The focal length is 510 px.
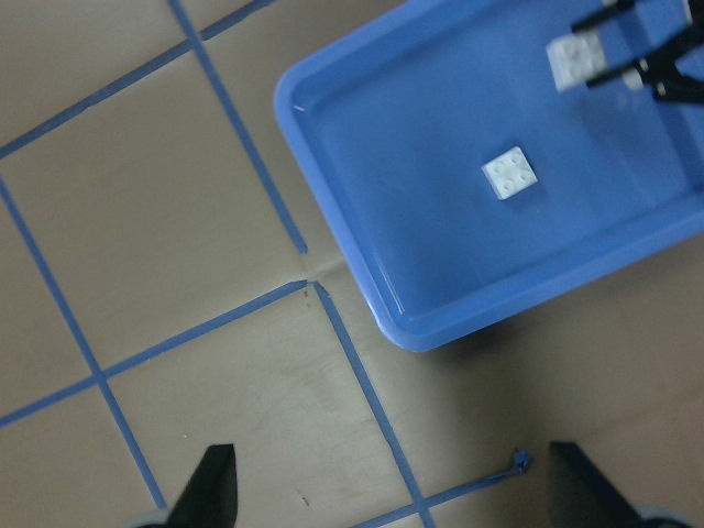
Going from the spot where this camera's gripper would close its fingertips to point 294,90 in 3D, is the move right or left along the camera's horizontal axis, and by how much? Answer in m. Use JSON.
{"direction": "left", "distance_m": 0.066}

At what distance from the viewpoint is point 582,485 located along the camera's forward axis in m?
0.12

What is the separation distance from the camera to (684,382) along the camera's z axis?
48.1cm

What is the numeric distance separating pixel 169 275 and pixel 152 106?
166 millimetres

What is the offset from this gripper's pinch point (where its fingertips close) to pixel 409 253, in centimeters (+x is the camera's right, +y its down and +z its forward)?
(3.9, -6.8, 32.4)

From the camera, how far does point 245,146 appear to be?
1.617 ft

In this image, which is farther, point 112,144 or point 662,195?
point 112,144

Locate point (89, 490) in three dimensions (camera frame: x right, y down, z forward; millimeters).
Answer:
(-272, 231, 516)

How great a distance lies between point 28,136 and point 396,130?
0.36m

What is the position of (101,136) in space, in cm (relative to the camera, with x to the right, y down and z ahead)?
(-25.1, -12.4, 49.9)

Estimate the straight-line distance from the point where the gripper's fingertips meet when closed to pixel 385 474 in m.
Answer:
0.37

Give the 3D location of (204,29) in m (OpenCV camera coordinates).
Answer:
(-0.147, -0.225, 0.489)

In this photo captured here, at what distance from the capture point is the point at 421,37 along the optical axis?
1.481ft

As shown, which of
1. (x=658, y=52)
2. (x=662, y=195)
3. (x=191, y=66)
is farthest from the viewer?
(x=191, y=66)

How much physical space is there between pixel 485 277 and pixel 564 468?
14.13 inches

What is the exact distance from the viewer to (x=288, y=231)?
49.4 centimetres

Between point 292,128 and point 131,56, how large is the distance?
7.75 inches

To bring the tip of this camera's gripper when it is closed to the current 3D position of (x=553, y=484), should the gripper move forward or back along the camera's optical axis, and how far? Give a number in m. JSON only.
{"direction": "back", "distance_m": 0.019}

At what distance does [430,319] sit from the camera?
0.48m

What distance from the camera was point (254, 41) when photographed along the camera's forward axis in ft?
1.61

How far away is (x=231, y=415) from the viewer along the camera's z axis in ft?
1.66

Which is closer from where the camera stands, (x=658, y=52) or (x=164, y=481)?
(x=658, y=52)

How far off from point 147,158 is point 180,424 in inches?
10.43

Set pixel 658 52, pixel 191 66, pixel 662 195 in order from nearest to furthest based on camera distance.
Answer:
pixel 658 52 < pixel 662 195 < pixel 191 66

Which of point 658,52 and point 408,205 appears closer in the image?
point 658,52

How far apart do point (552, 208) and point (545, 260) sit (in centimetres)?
4.9

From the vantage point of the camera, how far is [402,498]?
50.1cm
